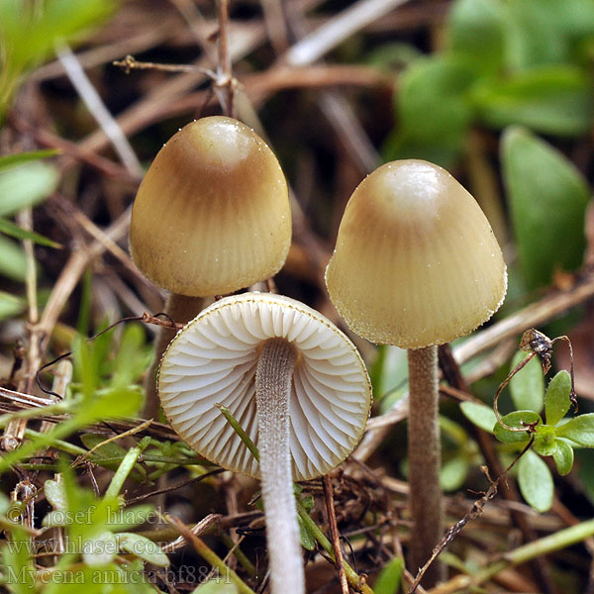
(1) What depth does the camera see the small round leaf at <535, 481> at? Measure in millimetres.
Solution: 61
(2) What depth does the camera see the mushroom at <418, 296> at? Measure in millimetres.
Solution: 54
(3) What depth does the camera see the mushroom stem at <424, 461> at? Measure in millimetres.
Solution: 65
